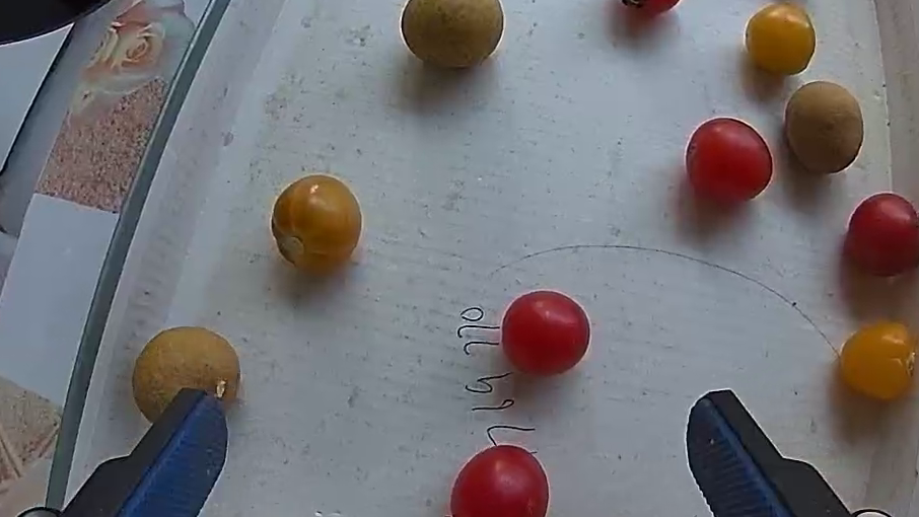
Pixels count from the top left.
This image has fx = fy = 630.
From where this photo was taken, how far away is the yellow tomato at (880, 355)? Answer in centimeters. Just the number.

13.1

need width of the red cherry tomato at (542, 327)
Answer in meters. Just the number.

0.020

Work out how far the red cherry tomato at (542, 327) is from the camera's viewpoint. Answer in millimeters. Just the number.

137

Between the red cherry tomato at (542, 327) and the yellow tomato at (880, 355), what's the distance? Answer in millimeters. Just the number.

90

